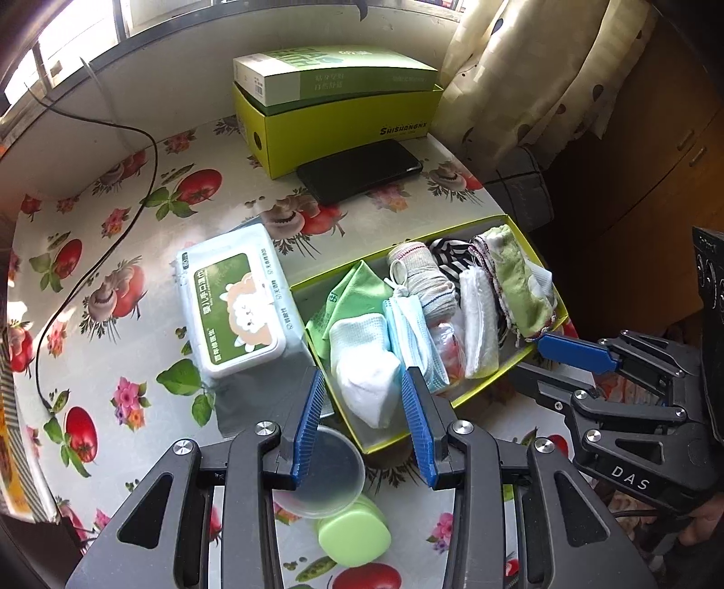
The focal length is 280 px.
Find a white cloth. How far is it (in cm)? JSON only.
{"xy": [365, 369], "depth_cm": 19.6}
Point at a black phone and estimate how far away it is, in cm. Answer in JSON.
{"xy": [333, 178], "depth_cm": 32.0}
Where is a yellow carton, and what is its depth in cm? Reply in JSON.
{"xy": [288, 140], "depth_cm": 27.6}
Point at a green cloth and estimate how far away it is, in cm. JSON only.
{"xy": [360, 293], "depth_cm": 24.5}
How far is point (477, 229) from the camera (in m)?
0.308
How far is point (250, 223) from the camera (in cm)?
29.1
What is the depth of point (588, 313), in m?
0.772
